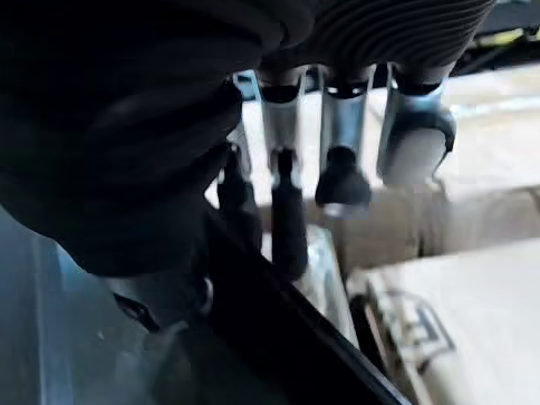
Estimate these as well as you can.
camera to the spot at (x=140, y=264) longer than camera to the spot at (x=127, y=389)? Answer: nope
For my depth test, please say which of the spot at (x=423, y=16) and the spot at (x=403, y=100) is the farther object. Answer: the spot at (x=403, y=100)
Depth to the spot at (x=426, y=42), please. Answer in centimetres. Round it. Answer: 7 cm
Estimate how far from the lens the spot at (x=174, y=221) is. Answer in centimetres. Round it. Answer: 7 cm
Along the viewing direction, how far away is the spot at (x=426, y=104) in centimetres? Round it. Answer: 9 cm
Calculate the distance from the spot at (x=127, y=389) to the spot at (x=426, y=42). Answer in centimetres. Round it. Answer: 13 cm
